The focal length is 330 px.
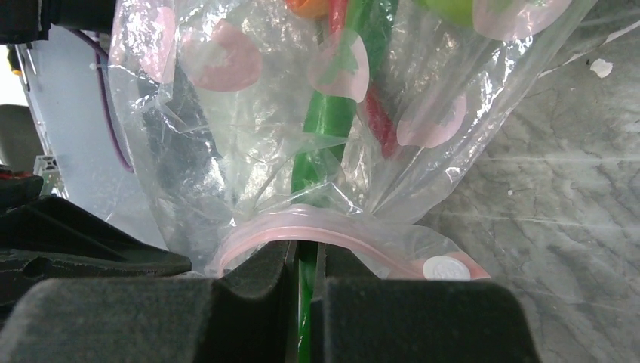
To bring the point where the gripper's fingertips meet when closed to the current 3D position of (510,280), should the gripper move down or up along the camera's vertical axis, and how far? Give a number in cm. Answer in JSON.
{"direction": "down", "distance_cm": 3.1}

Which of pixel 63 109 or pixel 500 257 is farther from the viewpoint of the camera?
pixel 63 109

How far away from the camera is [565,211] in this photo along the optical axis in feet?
0.468

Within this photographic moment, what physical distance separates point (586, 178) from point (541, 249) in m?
0.038

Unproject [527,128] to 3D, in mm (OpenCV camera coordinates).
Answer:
(91, -23, 146)

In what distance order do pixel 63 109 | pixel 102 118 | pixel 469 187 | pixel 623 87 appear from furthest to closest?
pixel 63 109 → pixel 102 118 → pixel 469 187 → pixel 623 87

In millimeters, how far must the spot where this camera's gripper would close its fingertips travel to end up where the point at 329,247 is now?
48

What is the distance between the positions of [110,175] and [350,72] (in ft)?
1.547

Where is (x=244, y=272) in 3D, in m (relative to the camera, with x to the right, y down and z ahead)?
(-0.020, 0.023, 0.082)

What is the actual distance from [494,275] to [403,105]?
9.8 centimetres

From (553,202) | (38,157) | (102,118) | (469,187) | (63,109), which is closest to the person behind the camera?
(553,202)

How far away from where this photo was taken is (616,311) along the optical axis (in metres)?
0.138

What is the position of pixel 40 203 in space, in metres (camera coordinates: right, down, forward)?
(-0.140, 0.011, 0.159)

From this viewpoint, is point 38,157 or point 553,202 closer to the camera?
point 553,202

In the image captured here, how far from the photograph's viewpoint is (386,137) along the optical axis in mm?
153

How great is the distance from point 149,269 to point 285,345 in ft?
0.430

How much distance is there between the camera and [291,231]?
11.4 centimetres

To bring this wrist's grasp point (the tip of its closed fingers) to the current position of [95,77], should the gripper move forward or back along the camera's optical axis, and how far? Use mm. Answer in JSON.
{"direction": "forward", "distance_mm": 301}

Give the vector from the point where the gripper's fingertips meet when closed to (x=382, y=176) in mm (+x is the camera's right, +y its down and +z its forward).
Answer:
(32, -20, 4)

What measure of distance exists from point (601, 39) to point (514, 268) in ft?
0.344

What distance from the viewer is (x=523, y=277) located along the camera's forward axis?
0.519 ft

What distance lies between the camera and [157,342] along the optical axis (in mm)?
29

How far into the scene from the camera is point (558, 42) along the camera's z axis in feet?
0.437

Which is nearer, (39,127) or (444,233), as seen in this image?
(444,233)

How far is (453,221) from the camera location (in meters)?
0.174

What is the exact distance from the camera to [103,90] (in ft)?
1.408

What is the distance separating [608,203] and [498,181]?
1.65 inches
